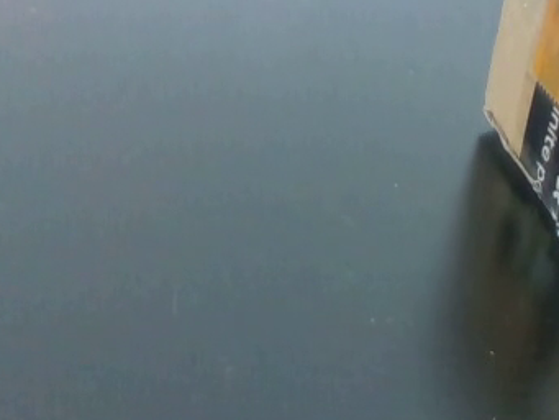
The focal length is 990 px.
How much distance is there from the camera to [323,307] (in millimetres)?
321

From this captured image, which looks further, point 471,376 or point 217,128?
point 217,128

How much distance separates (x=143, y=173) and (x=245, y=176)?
0.037 metres

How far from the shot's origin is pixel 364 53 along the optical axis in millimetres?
462

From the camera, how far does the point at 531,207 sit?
373 millimetres

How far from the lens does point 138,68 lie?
0.434 m

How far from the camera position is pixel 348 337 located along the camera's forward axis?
0.310m

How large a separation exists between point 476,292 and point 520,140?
0.083 metres

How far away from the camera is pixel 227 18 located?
0.478 metres

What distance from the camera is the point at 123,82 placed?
423 mm

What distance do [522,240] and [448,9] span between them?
0.186 meters

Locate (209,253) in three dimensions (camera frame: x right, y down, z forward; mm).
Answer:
(-24, 15, 339)

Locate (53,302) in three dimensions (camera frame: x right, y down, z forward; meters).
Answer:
(-0.070, 0.029, 0.315)

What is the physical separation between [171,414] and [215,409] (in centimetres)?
1.2

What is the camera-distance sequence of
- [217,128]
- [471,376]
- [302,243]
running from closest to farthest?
1. [471,376]
2. [302,243]
3. [217,128]

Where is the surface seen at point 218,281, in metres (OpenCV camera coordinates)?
(-0.020, 0.023, 0.328)

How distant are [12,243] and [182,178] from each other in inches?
2.65

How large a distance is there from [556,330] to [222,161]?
0.142 m

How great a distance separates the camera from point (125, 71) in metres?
0.432

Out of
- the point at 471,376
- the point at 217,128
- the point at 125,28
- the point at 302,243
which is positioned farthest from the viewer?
the point at 125,28

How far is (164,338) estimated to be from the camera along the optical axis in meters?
0.305

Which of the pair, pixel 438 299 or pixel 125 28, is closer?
pixel 438 299

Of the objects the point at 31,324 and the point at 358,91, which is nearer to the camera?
the point at 31,324
